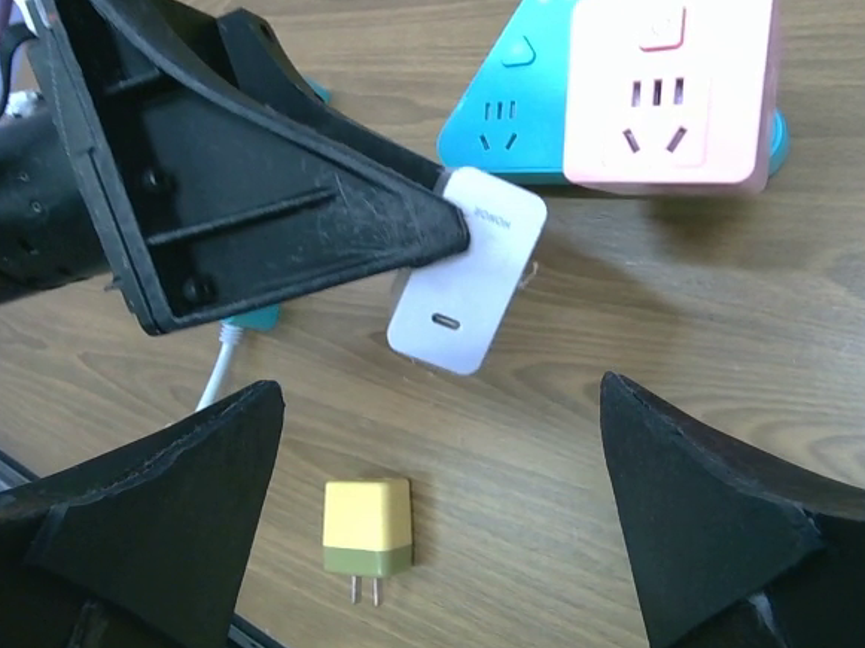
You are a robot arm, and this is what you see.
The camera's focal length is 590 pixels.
Operator: Checking alignment with the pink cube socket: does the arm go left or right?
Robot: Right.
Operator: With a tolerance of 2.3cm, is the gripper pointed at the teal triangular power strip? Write 1 for yes and 0 for no.
Robot: 0
Operator: If the hand keeps moving straight where it points, how far until the fingertips are level with the teal triangular power strip (centimeters)?
Robot: 15.6cm.
Operator: Lateral offset, tool tip to the small yellow adapter (centimeters)?
Robot: Left: 4.0cm.
Operator: how much further forward from the jaw tips to the pink cube socket
Give it in centimeters.
Robot: 8.8cm.
